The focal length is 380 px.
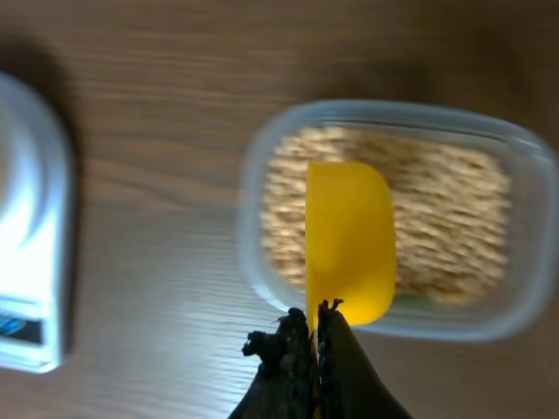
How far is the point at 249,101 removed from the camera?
0.269m

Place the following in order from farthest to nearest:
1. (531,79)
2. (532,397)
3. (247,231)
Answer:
1. (532,397)
2. (531,79)
3. (247,231)

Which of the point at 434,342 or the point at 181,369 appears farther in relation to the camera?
the point at 181,369

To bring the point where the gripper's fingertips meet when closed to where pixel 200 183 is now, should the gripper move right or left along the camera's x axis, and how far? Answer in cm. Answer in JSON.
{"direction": "left", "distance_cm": 6.3}

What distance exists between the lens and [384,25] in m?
0.249

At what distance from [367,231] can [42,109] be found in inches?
10.45

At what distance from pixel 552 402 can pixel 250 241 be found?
0.812ft

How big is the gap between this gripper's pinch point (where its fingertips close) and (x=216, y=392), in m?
0.236

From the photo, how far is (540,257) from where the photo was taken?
0.598ft

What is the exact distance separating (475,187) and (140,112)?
233 mm

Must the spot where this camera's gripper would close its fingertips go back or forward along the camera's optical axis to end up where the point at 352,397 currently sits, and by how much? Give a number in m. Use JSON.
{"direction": "back", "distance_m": 0.038}

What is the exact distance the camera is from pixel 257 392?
6.3 centimetres

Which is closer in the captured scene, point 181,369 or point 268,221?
point 268,221

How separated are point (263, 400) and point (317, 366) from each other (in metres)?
0.015

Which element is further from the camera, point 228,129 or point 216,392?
point 216,392

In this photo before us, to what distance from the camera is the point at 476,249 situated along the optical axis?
20.9 centimetres

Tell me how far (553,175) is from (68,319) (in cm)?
34.7

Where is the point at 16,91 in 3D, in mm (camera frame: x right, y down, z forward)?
(-183, -83, 272)

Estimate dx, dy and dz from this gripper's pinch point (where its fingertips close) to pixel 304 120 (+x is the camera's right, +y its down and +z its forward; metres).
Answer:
(0.008, -0.081, 0.101)

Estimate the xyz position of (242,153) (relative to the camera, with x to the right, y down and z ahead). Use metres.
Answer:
(-0.026, -0.041, 0.274)

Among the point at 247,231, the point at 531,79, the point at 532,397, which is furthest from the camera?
the point at 532,397

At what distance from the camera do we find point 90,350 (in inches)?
12.25

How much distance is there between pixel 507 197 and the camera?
205mm

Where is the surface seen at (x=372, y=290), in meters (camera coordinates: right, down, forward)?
(0.028, 0.025, 0.114)

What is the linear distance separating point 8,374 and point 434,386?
343 mm

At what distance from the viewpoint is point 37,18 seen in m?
0.288

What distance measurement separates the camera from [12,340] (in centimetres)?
30.3
